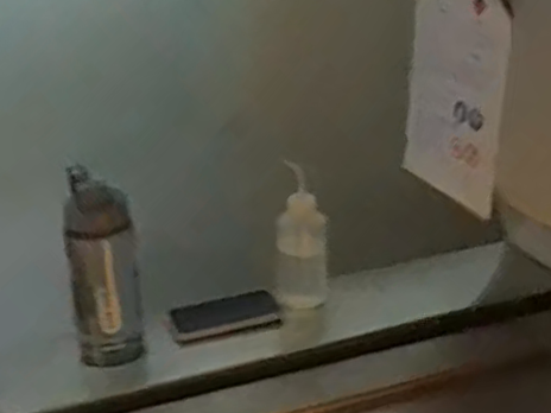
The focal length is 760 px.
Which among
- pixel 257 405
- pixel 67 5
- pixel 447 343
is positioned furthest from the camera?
pixel 67 5

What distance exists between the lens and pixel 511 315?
3.889ft

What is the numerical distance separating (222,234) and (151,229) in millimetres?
172

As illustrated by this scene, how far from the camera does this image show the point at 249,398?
1.015 m

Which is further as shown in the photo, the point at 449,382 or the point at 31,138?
the point at 31,138

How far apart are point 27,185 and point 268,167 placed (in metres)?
0.554

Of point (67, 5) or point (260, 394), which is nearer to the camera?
point (260, 394)

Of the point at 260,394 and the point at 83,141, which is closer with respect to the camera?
the point at 260,394

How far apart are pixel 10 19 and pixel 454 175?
911 mm

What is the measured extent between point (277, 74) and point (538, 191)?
0.761 m

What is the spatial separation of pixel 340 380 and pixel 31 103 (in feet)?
3.023

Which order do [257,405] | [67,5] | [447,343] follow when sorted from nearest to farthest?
[257,405]
[447,343]
[67,5]

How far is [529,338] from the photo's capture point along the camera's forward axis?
44.51 inches

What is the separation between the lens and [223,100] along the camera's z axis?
5.801ft

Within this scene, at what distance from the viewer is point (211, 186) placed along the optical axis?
5.959ft

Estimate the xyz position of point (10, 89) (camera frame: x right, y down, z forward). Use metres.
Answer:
(-0.540, -0.238, 1.529)

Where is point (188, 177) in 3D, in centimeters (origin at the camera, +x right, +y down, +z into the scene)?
(-20.8, -6.9, 180.1)

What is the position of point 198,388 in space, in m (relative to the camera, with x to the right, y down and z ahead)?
(-0.103, 0.246, 1.022)

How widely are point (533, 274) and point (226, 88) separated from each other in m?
0.801

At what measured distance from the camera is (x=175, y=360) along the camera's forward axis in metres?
1.064

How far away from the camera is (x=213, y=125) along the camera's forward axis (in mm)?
1779

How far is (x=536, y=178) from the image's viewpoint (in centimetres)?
119.7

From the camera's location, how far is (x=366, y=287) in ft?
4.772
